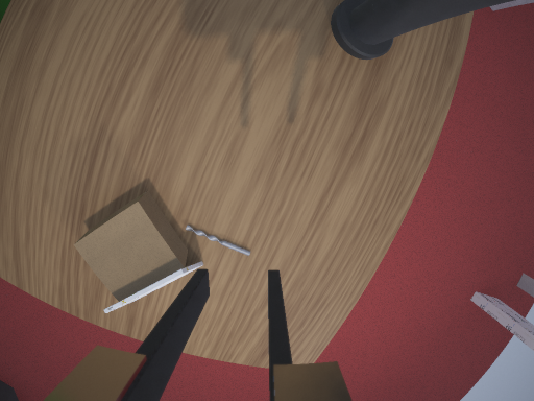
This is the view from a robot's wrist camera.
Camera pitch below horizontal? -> about 70 degrees
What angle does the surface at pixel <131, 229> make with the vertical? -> about 90 degrees
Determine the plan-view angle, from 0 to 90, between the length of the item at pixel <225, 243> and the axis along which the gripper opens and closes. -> about 29 degrees
